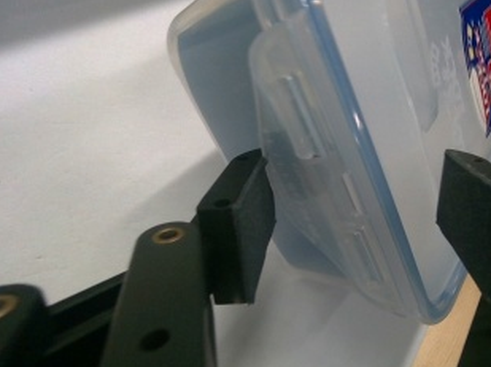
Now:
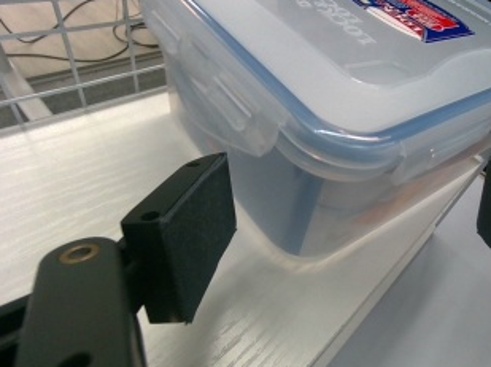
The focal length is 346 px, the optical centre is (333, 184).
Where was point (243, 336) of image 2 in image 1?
out of view
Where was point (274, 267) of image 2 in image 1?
out of view
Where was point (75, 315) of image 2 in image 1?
on the gripper
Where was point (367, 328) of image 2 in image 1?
out of view
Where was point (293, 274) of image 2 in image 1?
out of view
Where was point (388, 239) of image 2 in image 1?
out of view
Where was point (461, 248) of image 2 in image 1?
out of view
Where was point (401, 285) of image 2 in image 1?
out of view
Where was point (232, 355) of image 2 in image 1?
out of view
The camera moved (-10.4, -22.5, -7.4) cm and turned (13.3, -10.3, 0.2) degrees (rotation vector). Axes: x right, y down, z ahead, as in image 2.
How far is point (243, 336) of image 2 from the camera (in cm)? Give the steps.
Same point in image 1: out of view, so can't triangulate
Depth ≈ 28.6 cm
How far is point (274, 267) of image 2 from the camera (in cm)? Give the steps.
Same point in image 1: out of view, so can't triangulate
Depth ≈ 33.5 cm
